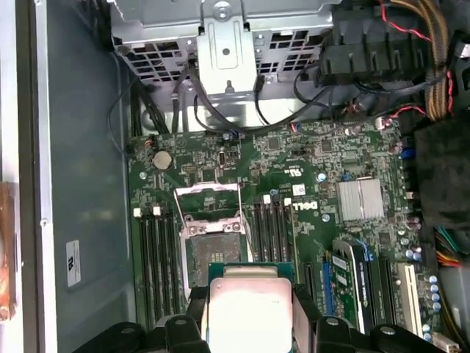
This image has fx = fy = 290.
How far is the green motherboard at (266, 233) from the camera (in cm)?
31.4
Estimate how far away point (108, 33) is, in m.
0.260
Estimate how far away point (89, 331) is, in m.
0.221
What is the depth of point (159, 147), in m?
0.324
